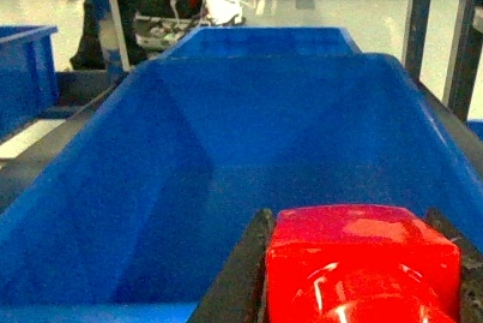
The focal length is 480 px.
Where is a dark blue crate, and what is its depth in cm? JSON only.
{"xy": [207, 42], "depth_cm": 107.3}
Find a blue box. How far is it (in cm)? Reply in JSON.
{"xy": [7, 81], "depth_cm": 88.1}
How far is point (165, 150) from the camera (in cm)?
63.4
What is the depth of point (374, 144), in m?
0.677
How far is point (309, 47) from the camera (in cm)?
111.3
